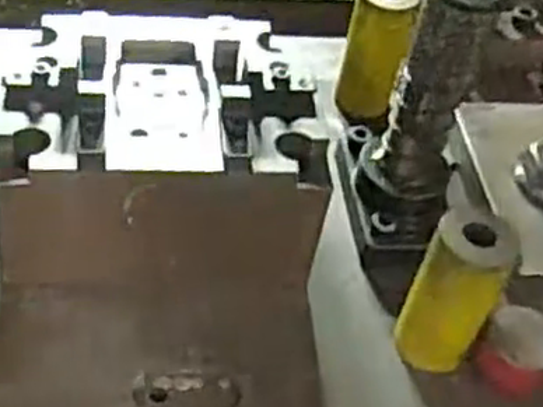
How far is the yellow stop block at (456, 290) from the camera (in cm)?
48.2
